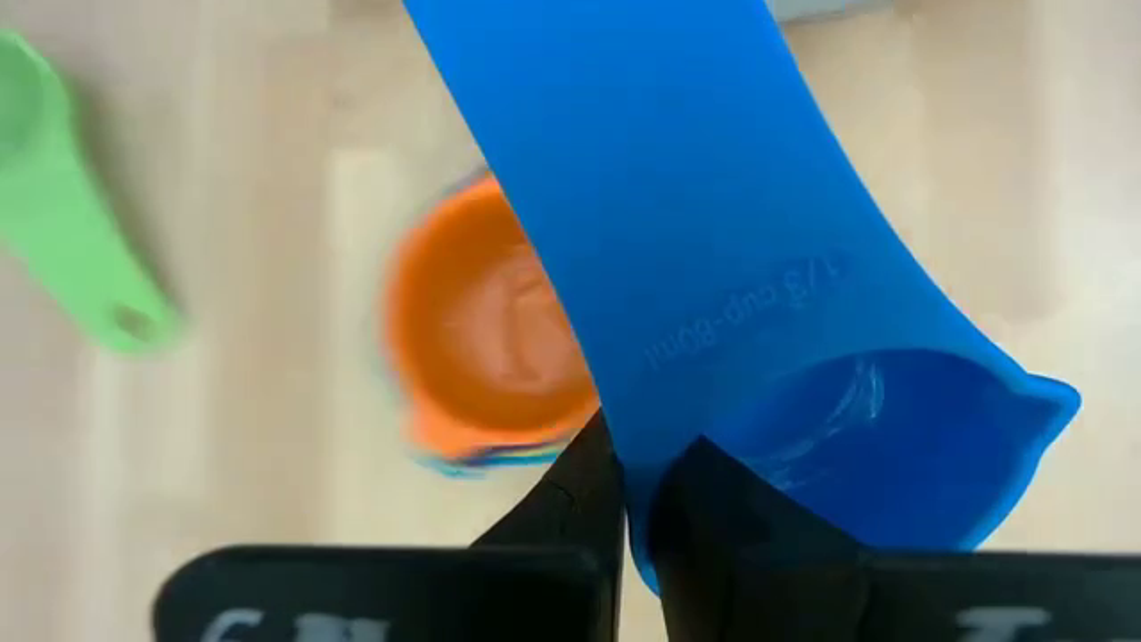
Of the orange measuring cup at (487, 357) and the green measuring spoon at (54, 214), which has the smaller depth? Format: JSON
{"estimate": "orange measuring cup"}

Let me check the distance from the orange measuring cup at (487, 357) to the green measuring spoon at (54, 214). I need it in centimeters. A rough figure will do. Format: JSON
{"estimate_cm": 17}

